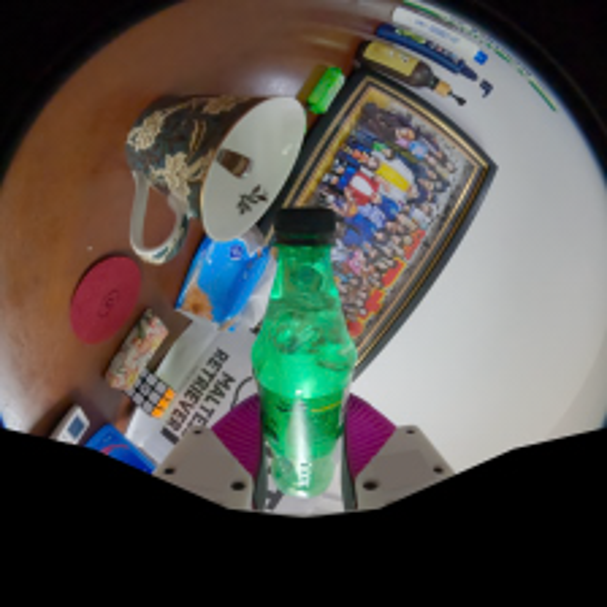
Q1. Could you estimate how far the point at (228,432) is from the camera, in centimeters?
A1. ~10.0 centimeters

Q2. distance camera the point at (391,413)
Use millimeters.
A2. ~669 millimeters

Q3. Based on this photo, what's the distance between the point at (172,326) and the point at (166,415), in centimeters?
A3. ~14.6 centimeters

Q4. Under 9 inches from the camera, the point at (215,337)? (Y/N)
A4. N

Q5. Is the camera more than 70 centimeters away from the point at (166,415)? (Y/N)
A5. N

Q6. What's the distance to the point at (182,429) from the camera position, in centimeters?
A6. ~29.7 centimeters

